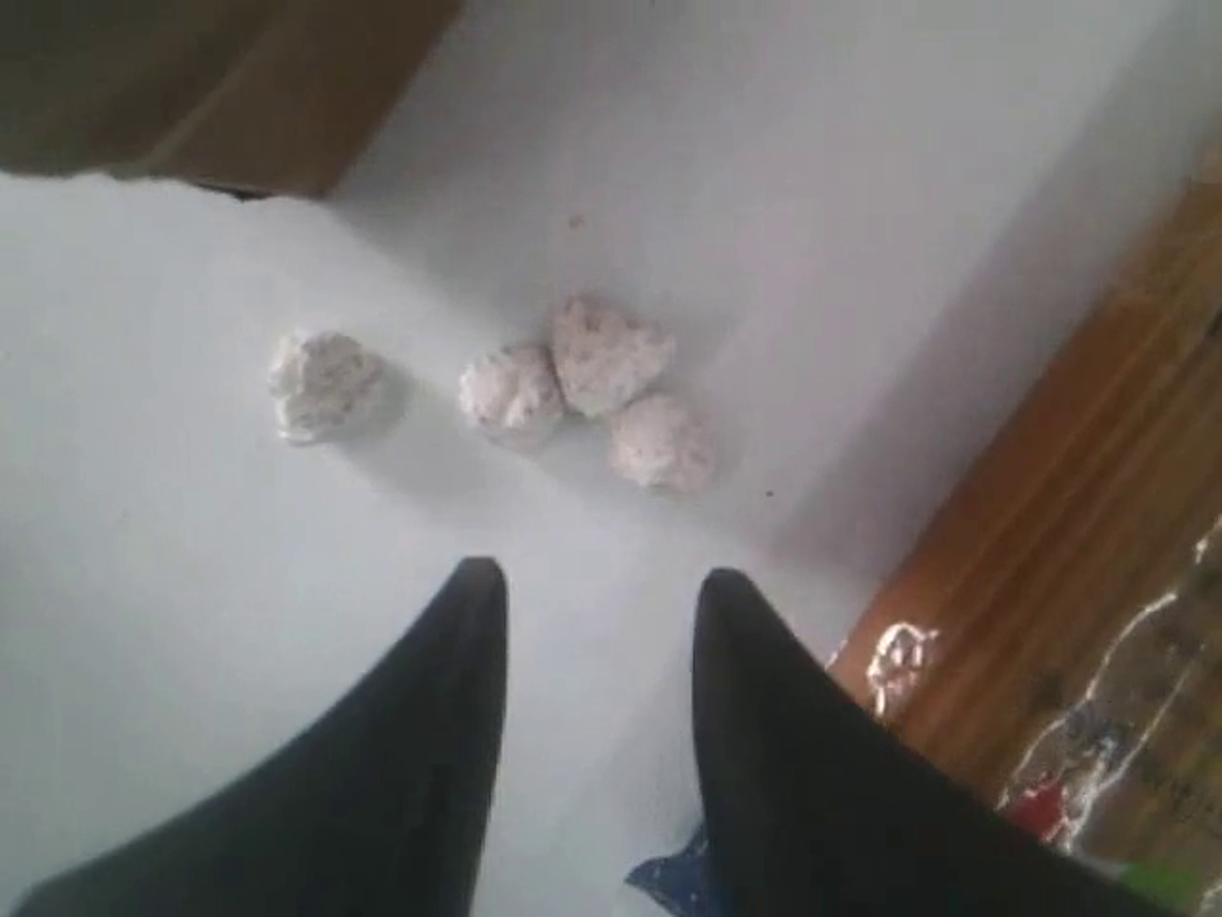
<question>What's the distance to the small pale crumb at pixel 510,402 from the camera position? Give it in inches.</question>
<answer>6.2 inches</answer>
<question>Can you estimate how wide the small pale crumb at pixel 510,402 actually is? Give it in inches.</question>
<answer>0.7 inches</answer>
